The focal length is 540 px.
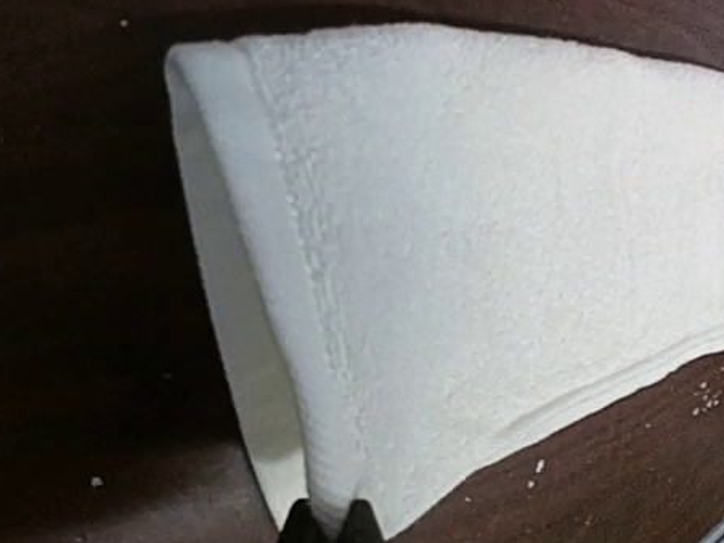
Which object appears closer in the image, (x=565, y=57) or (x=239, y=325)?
(x=239, y=325)

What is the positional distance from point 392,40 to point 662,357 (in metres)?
0.165

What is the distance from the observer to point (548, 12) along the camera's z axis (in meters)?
0.157

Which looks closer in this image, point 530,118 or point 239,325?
point 239,325

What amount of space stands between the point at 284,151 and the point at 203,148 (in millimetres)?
18

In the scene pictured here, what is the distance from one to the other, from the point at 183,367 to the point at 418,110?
84mm

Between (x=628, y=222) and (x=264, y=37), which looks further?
(x=628, y=222)

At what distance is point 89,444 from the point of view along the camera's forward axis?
0.109m

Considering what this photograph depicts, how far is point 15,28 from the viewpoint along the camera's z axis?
91mm

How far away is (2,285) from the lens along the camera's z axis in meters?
0.098

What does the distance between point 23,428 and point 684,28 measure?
28.1 centimetres

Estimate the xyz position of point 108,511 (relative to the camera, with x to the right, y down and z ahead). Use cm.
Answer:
(-6.0, 5.9, 11.3)

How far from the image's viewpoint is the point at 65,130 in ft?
0.328

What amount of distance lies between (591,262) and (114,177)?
14.2cm

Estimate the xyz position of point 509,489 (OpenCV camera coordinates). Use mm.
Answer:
(51, 75, 171)

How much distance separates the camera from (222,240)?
116 millimetres

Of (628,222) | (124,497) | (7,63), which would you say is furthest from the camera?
(628,222)

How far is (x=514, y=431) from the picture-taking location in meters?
0.163

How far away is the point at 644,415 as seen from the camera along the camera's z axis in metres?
0.205

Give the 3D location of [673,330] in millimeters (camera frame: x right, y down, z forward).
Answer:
(128, 25, 197)

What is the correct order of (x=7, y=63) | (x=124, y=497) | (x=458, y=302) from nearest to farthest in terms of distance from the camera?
1. (x=7, y=63)
2. (x=124, y=497)
3. (x=458, y=302)

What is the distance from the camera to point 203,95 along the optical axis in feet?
0.336

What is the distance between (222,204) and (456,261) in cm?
6.2
